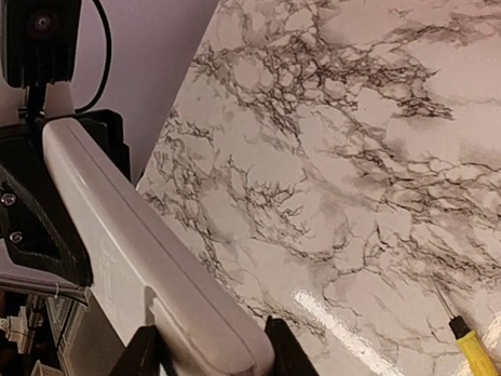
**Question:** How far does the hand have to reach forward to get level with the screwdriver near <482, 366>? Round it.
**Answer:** Approx. 5 centimetres

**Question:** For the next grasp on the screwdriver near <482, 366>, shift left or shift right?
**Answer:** Right

